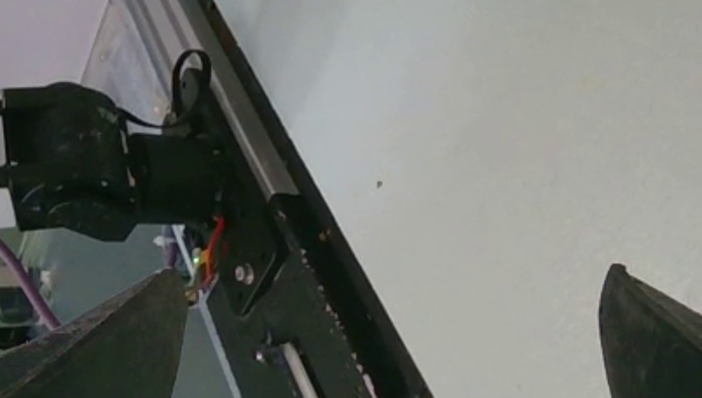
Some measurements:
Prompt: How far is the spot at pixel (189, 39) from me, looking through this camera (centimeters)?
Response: Approximately 61.6 cm.

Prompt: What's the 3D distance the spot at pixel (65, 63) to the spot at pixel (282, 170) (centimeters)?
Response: Approximately 40.3 cm.

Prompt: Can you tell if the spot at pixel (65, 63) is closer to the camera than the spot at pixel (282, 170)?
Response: No.

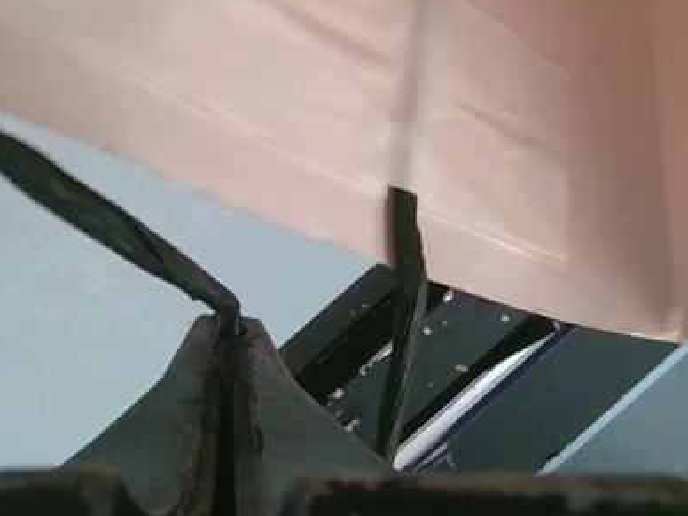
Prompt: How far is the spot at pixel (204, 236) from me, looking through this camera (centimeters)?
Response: Approximately 27.8 cm.

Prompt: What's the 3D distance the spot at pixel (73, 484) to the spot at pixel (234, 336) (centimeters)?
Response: Approximately 9.5 cm.

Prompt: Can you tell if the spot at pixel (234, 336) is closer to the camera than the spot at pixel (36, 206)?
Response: Yes.

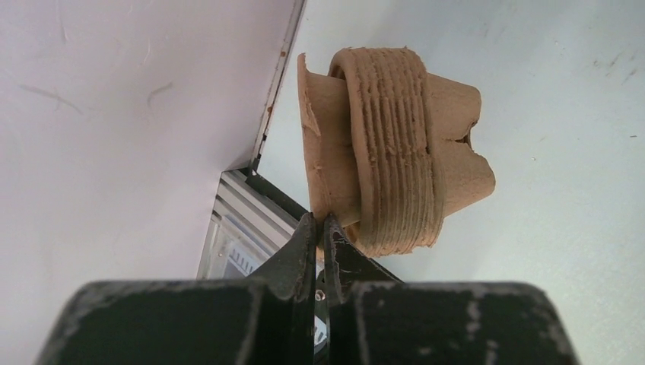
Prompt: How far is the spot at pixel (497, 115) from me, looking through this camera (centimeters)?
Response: Approximately 27.6 cm.

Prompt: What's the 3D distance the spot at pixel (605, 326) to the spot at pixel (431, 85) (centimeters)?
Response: Approximately 26.6 cm.

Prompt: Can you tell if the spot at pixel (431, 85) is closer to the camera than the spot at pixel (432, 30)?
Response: Yes.

